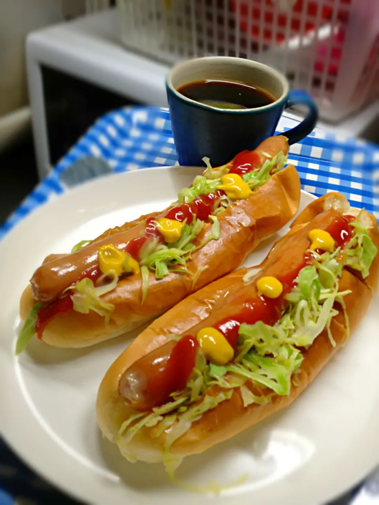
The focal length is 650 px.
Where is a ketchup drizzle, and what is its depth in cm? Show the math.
Pixel: (244, 316)
Opposite edges: (155, 405), (350, 227)
Size in the image = sqrt((350 - 155)^2 + (405 - 227)^2) = 264 px
True size ≈ 10.6 cm
Distance from the camera = focal length * true size / size in the image = 650 * 10.6 / 264 = 26.1 cm
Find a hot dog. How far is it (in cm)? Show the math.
Pixel: (162, 251)
Opposite edges: (19, 340), (295, 171)
Size in the image = sqrt((295 - 19)^2 + (340 - 171)^2) = 324 px
True size ≈ 14.4 cm
Distance from the camera = focal length * true size / size in the image = 650 * 14.4 / 324 = 28.9 cm
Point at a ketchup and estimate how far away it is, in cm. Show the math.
Pixel: (152, 231)
Opposite edges: (35, 328), (257, 156)
Size in the image = sqrt((257 - 35)^2 + (328 - 156)^2) = 281 px
True size ≈ 12.8 cm
Distance from the camera = focal length * true size / size in the image = 650 * 12.8 / 281 = 29.6 cm
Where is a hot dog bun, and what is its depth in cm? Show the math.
Pixel: (177, 284)
Opposite edges: (52, 345), (299, 195)
Size in the image = sqrt((299 - 52)^2 + (345 - 195)^2) = 289 px
True size ≈ 13.2 cm
Distance from the camera = focal length * true size / size in the image = 650 * 13.2 / 289 = 29.7 cm
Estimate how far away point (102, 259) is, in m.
0.272
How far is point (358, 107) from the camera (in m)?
0.295
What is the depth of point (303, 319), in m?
0.268
